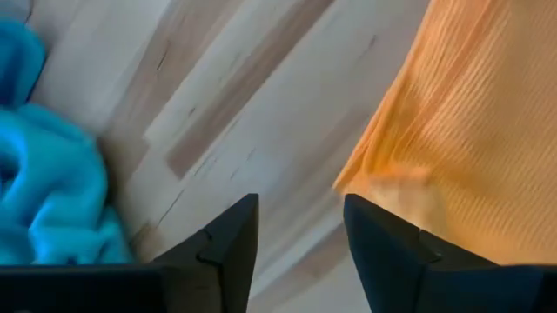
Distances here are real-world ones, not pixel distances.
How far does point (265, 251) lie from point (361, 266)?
88mm

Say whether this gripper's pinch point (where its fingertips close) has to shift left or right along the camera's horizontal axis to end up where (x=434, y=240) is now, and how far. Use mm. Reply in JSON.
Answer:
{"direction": "right", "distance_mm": 28}

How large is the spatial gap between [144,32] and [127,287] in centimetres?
20.1

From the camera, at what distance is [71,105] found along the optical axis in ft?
0.717

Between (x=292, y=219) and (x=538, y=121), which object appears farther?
(x=292, y=219)

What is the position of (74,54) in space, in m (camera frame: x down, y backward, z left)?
(-0.081, -0.215, 0.159)

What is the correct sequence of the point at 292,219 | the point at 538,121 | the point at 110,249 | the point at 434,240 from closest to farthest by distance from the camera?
the point at 434,240
the point at 538,121
the point at 292,219
the point at 110,249

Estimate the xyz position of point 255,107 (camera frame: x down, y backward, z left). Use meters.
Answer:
(-0.030, -0.166, 0.015)

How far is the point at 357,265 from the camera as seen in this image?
0.094 metres

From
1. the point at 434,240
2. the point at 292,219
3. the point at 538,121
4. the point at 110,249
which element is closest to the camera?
the point at 434,240

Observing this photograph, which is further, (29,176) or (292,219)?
(29,176)

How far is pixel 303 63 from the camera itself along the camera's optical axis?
0.509 feet

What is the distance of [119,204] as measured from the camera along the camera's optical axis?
0.207 meters

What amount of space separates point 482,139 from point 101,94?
0.242m

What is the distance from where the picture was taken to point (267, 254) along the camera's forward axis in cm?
16.8

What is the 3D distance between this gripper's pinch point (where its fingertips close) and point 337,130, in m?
0.057

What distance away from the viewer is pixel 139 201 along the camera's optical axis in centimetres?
20.0

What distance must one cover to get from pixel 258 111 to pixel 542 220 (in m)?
0.146

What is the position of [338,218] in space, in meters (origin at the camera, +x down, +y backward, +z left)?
(0.032, -0.153, -0.031)

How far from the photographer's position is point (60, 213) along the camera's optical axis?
183 millimetres

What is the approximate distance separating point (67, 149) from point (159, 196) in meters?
0.070

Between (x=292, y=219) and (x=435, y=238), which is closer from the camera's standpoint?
(x=435, y=238)

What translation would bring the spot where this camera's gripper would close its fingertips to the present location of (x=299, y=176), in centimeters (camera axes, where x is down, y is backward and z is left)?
(-0.9, -4.9, -0.1)

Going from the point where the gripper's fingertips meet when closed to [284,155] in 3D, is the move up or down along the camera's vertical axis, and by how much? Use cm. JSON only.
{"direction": "up", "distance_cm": 2.1}

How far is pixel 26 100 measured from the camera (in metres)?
0.233

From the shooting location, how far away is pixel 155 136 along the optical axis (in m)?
0.192

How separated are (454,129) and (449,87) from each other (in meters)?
0.020
